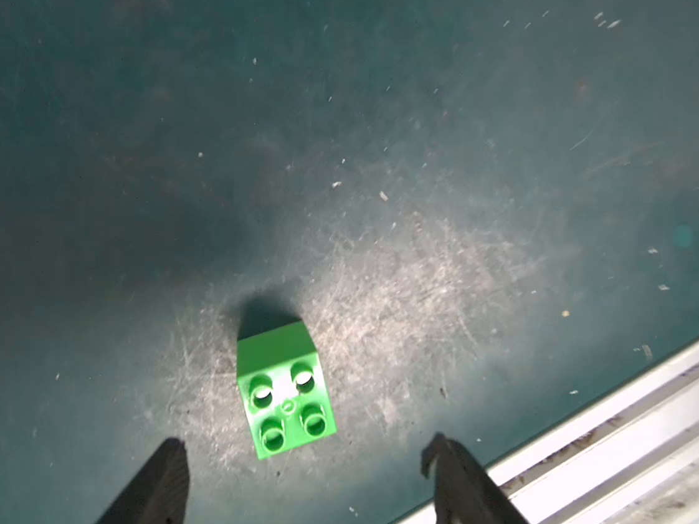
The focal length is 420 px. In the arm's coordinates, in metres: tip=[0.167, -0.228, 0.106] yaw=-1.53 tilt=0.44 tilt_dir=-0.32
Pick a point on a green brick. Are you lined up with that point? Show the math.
Green brick: at (284, 398)
Going straight down, the gripper lands at: (283, 371)
Gap right in the image ≈ 0.001 m
Gap up in the image ≈ -0.010 m
Image right, in the arm's axes = (cos(yaw), sin(yaw)) = (cos(-1.53), sin(-1.53)) = (0.041, -0.999)
Image up, in the arm's axes = (-sin(yaw), cos(yaw)) = (0.999, 0.041)
Move = gap right × image right + gap up × image up = 0.001 × (0.041, -0.999) + (-0.010) × (0.999, 0.041) = (-0.010, -0.001) m
Goal = tip + move = (0.167, -0.228) + (-0.010, -0.001) = (0.157, -0.229) m
Length of the move = √((-0.010)² + (-0.001)²) = 0.010 m
Lined up (within 0.02 m)? 0.010 < 0.02, so yes
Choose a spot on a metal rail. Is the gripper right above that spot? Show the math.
Metal rail: at (686, 451)
Going straight down, the gripper lands at: (283, 371)
Gap right in the image ≈ 0.224 m
Gap up in the image ≈ -0.070 m
Image right, in the arm's axes = (cos(yaw), sin(yaw)) = (cos(-1.53), sin(-1.53)) = (0.041, -0.999)
Image up, in the arm's axes = (-sin(yaw), cos(yaw)) = (0.999, 0.041)
Move = gap right × image right + gap up × image up = 0.224 × (0.041, -0.999) + (-0.070) × (0.999, 0.041) = (-0.061, -0.227) m
Goal = tip + move = (0.167, -0.228) + (-0.061, -0.227) = (0.106, -0.455) m
Length of the move = √((-0.061)² + (-0.227)²) = 0.235 m
Lined up (within 0.02 m)? 0.235 ≥ 0.02, so no
